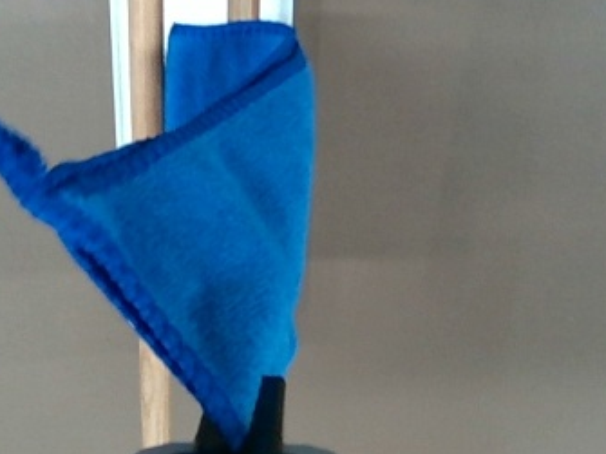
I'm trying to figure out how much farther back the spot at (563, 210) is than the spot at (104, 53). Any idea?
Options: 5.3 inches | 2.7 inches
2.7 inches
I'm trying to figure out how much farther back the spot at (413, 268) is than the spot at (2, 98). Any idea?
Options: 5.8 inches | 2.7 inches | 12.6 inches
2.7 inches
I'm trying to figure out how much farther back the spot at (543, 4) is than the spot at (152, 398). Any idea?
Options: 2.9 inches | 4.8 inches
2.9 inches
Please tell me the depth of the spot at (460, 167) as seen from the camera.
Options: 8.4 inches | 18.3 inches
18.3 inches
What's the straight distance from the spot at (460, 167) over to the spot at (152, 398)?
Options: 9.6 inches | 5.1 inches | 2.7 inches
9.6 inches
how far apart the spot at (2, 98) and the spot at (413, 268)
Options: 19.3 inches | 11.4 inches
11.4 inches
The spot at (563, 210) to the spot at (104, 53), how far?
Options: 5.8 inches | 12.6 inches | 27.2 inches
12.6 inches
